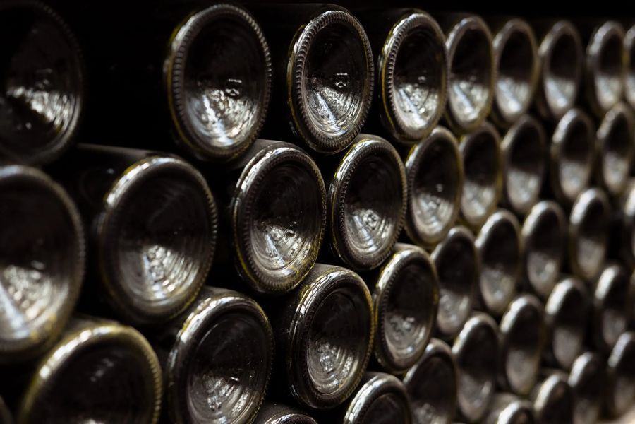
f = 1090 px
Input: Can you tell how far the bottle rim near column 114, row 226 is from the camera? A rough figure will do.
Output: 19 inches
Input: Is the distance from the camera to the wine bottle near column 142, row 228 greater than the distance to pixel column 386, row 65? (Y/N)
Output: N
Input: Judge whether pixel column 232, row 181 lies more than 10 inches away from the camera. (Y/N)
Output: Y
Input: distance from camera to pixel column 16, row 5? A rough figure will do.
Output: 18 inches
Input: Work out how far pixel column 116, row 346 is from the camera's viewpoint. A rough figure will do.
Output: 20 inches
